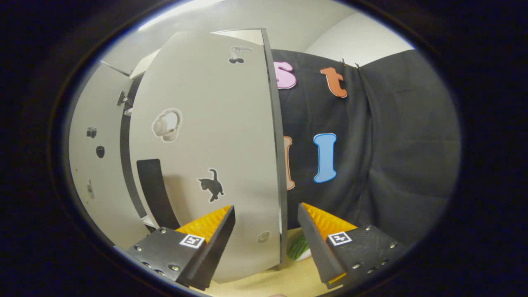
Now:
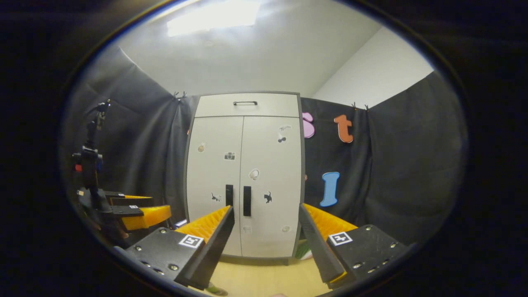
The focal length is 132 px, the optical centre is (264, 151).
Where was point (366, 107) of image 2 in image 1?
[357, 65]
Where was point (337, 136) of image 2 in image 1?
[327, 88]
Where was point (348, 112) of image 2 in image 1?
[337, 66]
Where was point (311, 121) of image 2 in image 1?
[290, 70]
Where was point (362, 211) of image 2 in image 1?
[366, 188]
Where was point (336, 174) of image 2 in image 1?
[332, 136]
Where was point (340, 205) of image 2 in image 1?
[340, 180]
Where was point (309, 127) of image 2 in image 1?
[288, 76]
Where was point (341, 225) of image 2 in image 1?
on the gripper
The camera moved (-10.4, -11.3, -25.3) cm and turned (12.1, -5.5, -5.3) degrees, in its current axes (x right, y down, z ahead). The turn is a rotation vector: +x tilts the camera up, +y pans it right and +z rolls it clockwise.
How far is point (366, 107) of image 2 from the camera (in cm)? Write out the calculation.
In image 1: (357, 65)
Lens distortion: too large to triangulate
Depth ≈ 105.5 cm
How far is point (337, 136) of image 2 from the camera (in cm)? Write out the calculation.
In image 1: (327, 88)
Lens distortion: too large to triangulate
Depth ≈ 96.7 cm
